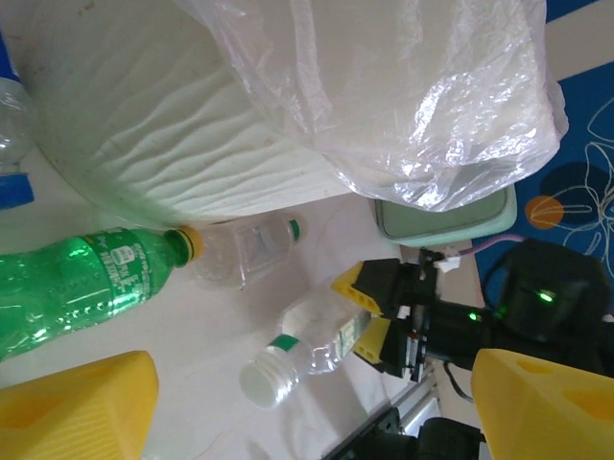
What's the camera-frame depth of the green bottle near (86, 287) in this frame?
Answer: 222 millimeters
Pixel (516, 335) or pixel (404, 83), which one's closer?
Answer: pixel (404, 83)
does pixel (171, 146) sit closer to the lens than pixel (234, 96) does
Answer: no
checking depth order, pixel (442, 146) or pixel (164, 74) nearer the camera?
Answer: pixel (442, 146)
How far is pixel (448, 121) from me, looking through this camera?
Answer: 135 millimeters
